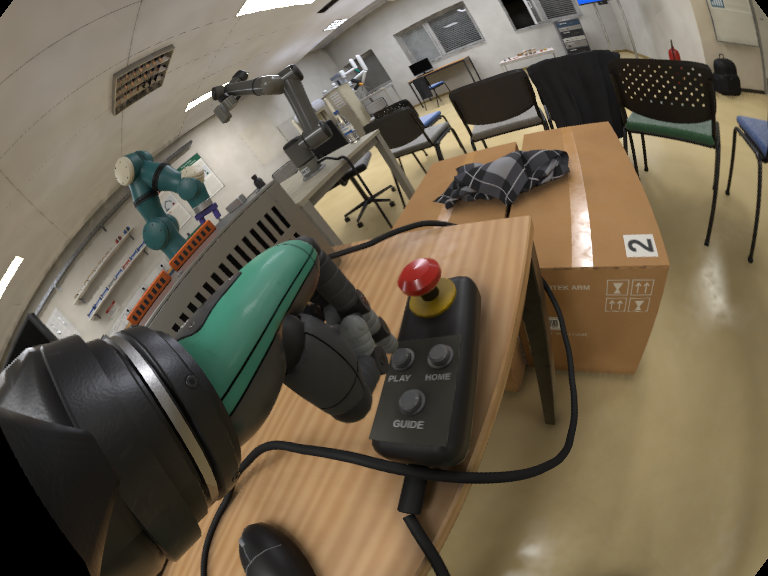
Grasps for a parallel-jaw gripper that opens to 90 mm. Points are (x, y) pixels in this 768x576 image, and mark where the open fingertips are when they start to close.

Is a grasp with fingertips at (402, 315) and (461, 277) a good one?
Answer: Yes

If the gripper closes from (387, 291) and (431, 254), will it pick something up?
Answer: No

